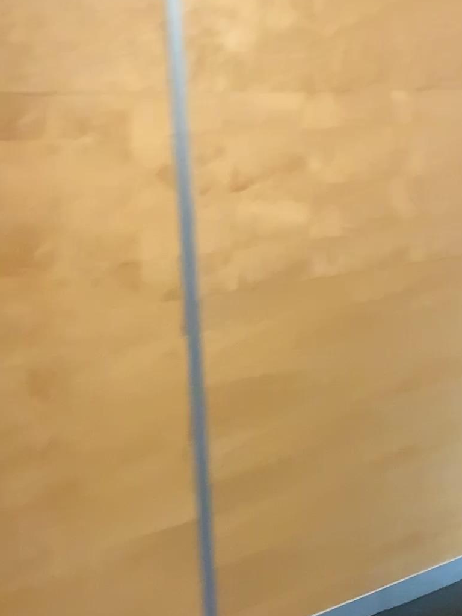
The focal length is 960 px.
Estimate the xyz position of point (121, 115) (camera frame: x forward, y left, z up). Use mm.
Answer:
(2277, 257, 448)

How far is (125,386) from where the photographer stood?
235 centimetres

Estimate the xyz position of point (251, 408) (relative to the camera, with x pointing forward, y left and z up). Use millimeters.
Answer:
(2600, -57, -275)

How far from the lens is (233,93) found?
246 centimetres

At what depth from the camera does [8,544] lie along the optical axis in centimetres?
218

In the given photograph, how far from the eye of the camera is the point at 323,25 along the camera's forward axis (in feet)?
8.60

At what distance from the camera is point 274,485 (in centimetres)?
268

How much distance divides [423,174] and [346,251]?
38 cm

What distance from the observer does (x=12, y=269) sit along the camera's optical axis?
2138 millimetres

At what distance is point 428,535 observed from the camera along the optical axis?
10.1 feet

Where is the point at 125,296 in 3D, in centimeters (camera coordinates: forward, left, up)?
(233, 25, 3)

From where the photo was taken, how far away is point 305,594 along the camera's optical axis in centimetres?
278

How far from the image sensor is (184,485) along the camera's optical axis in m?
2.49

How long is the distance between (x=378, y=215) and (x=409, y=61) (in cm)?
45
